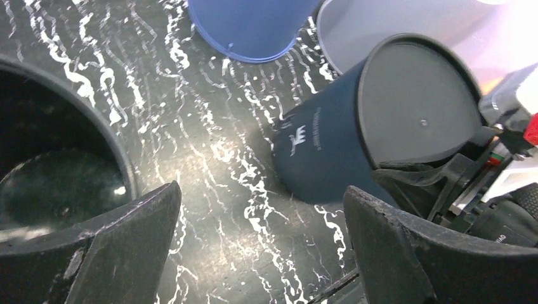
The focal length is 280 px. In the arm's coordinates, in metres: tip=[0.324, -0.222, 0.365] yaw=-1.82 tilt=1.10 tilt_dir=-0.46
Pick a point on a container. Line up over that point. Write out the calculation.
Container: pixel (330, 145)
Going straight down, the gripper lands at: (186, 199)
Error right in the image ≈ 0.166 m
Error up in the image ≈ 0.071 m
Image right, in the arm's axes = (cos(yaw), sin(yaw)) = (cos(-1.82), sin(-1.82)) = (-0.247, -0.969)
Image up, in the arm's axes = (-sin(yaw), cos(yaw)) = (0.969, -0.247)
Move = error right · image right + error up · image up = 0.166 · (-0.247, -0.969) + 0.071 · (0.969, -0.247) = (0.028, -0.178) m
Target = tip + move = (0.324, -0.222) + (0.028, -0.178) = (0.352, -0.400) m
Distance to move = √(0.028² + (-0.178)²) = 0.180 m
Already lined up (within 0.02 m)? 0.180 ≥ 0.02, so no
